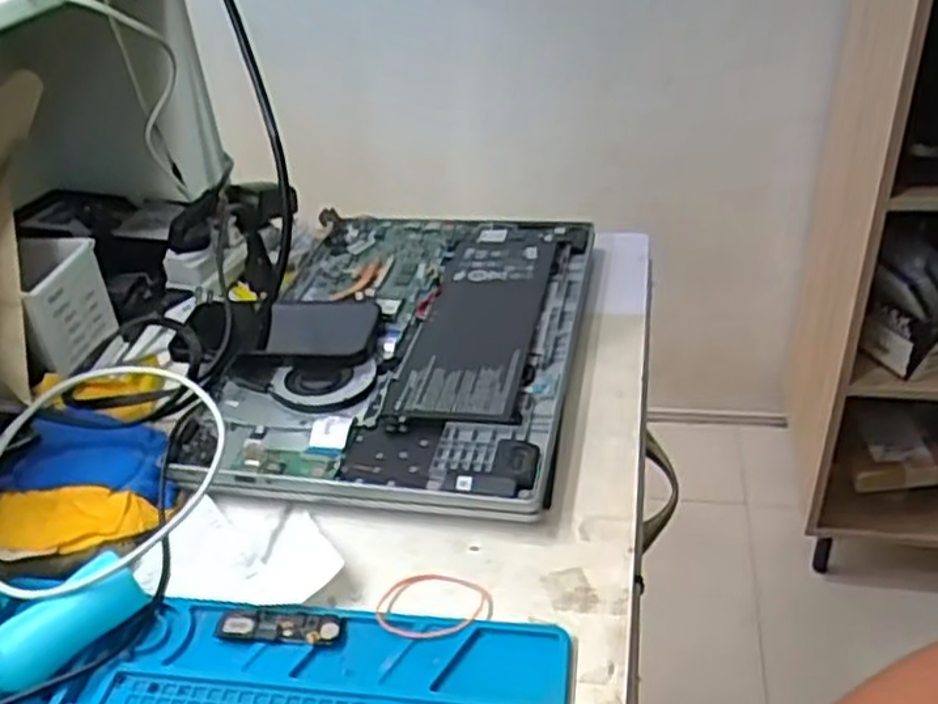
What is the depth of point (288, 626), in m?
0.45
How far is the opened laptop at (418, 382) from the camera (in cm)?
66.1
